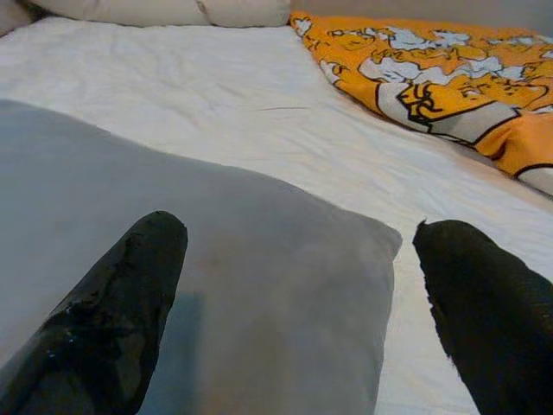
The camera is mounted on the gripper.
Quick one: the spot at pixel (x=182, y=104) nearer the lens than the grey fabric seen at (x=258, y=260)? nope
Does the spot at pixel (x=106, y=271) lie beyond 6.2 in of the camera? nope
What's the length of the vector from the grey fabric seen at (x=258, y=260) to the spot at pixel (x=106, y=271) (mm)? 93 mm
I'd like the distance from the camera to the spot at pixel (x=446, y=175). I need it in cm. 46.7 cm
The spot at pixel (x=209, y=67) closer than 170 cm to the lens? yep
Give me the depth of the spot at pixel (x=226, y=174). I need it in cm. 21.0 cm
